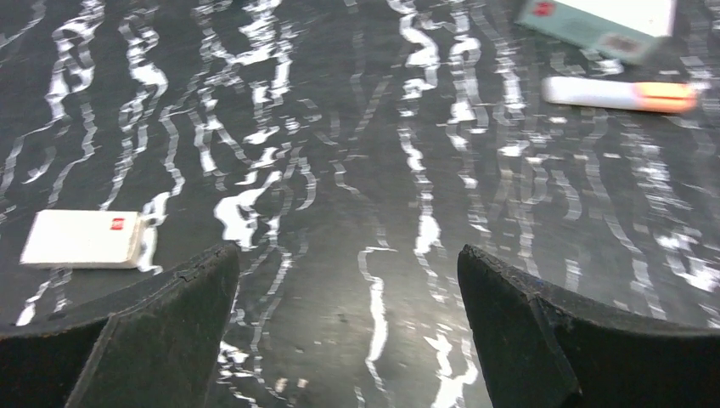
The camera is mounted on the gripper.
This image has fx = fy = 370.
> How wide should I open the fingers to get around the small white box located at (83, 240)?
1. 3.3 centimeters
2. 6.3 centimeters
3. 0.9 centimeters
4. 1.8 centimeters
1
